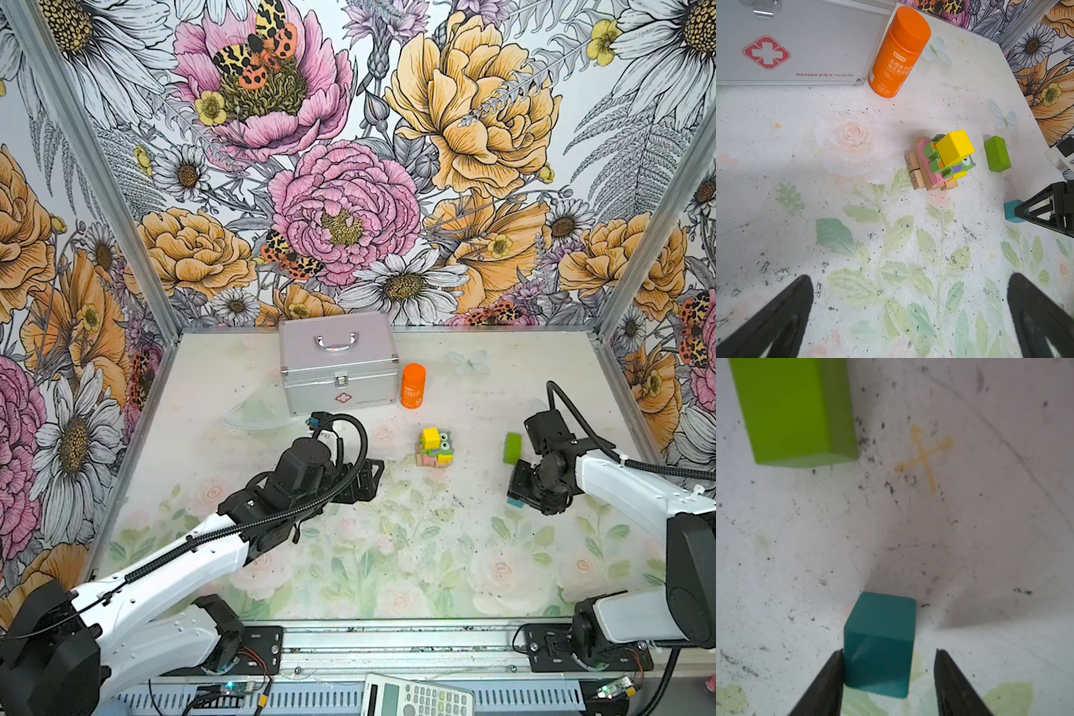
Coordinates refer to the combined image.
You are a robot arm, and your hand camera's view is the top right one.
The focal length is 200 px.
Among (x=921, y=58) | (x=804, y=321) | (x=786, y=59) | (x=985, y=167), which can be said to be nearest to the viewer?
(x=804, y=321)

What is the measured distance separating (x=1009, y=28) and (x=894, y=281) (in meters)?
0.811

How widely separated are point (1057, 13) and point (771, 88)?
2.571 feet

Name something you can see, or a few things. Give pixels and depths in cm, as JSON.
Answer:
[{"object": "tower", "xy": [942, 161], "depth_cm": 25.2}]

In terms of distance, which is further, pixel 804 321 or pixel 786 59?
pixel 786 59

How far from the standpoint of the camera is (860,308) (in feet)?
0.717

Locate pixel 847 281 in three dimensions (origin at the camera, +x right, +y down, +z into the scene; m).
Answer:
(-0.049, 0.101, 0.222)

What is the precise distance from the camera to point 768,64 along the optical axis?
22.9 centimetres

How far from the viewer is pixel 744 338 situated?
66 mm

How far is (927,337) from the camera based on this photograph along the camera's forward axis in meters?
0.236

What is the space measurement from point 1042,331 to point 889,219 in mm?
202

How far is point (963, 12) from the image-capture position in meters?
0.552

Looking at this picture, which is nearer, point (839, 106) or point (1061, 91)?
point (839, 106)

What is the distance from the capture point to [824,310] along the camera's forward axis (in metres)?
0.205

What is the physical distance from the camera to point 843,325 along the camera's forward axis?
0.682ft

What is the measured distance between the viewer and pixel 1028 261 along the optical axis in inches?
13.74

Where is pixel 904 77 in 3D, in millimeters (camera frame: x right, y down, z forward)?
(16, -144, 299)

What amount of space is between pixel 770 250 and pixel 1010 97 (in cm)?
62.3
